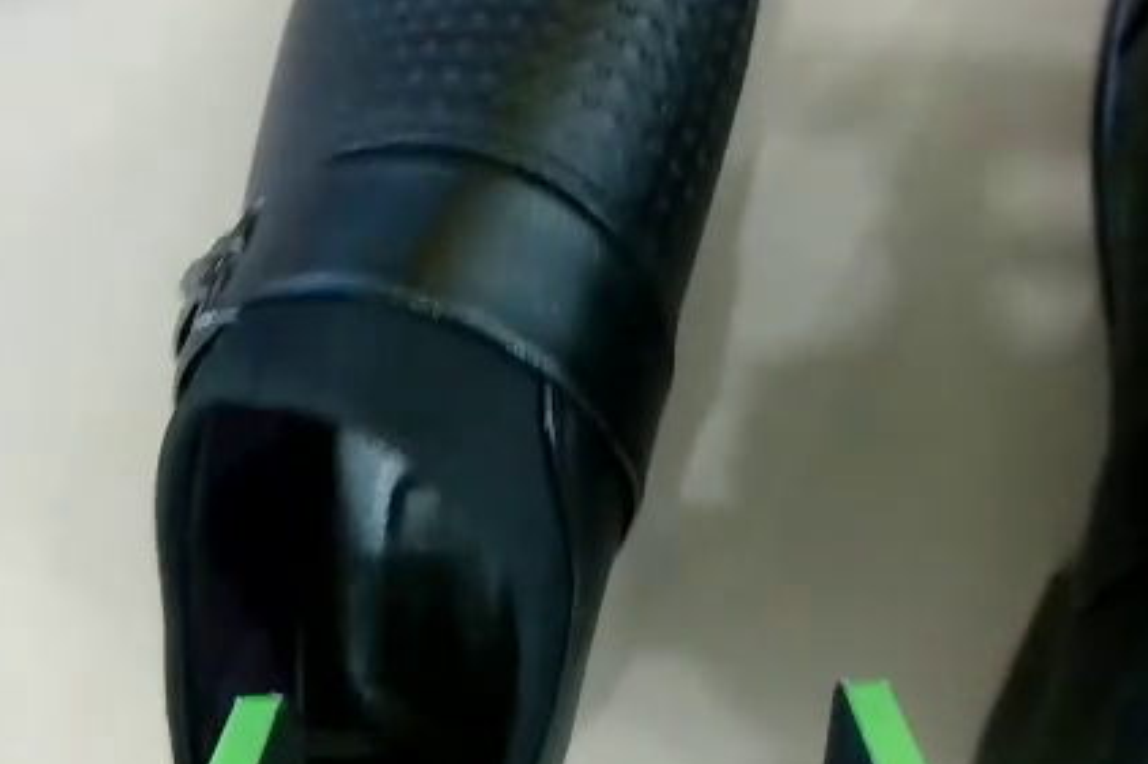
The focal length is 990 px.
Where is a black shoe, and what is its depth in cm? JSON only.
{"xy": [431, 327], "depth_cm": 12.0}
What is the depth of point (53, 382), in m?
0.241
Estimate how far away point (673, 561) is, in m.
0.220
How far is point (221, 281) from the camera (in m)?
0.135
